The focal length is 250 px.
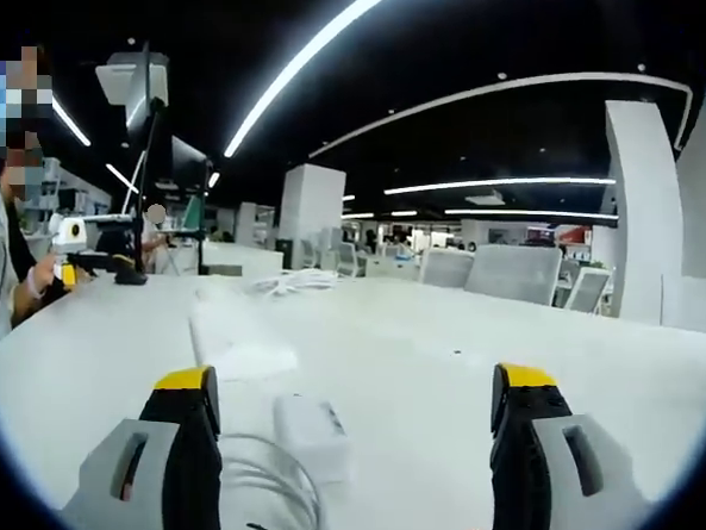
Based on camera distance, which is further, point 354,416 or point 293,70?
point 293,70

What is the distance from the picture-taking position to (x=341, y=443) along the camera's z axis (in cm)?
10.0

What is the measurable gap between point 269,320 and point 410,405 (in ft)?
0.886

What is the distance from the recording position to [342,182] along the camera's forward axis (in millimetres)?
5287

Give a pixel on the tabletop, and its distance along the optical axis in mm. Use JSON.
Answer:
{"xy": [453, 332], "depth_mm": 388}

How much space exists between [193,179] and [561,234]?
5279 mm

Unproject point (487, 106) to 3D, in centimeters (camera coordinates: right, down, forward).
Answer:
(154.5, -181.6, 217.0)

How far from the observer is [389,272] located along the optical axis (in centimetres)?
292.4

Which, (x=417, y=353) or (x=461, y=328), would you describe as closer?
(x=417, y=353)

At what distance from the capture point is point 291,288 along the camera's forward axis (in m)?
0.609

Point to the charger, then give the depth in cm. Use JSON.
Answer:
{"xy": [311, 431], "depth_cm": 10.4}

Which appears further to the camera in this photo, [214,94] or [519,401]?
[214,94]

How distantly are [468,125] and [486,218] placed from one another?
2.412 m

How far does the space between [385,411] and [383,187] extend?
17.320 ft

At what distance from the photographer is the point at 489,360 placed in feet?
0.897

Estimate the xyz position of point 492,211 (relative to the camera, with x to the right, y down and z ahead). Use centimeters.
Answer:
(283.0, -108.2, 449.0)

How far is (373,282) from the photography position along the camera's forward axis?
91.9 cm

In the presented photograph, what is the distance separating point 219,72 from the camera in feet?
6.593

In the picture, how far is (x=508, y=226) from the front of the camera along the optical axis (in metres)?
4.275
